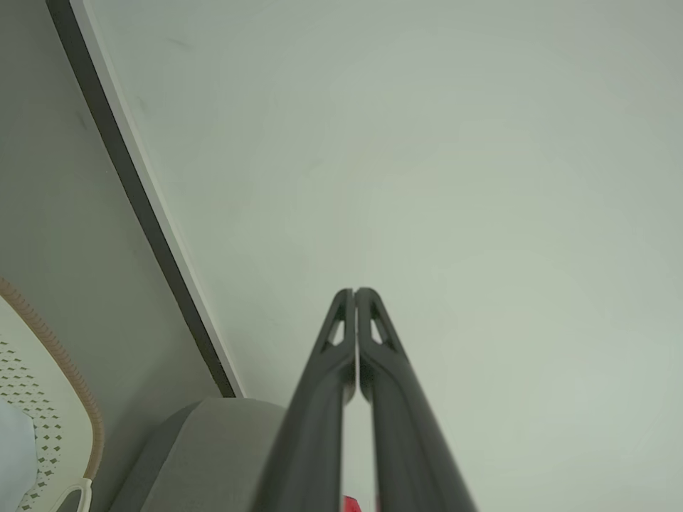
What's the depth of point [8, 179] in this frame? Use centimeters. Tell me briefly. Along the camera's viewing axis, point [8, 179] is 46.5 cm out.
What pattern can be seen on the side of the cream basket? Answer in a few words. Rows of small holes
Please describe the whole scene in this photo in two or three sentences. A dark two-fingered gripper points toward a plain, pale surface that fills most of the view. On the left are a dark strip along the edge of that surface, a cream basket with holes and a tan rim, and a rounded grey object. A small bit of something red shows near the gripper at the bottom.
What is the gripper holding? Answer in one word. Nothing
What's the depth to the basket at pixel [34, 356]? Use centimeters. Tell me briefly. From where the picture was taken, the basket at pixel [34, 356] is about 36.4 cm away.
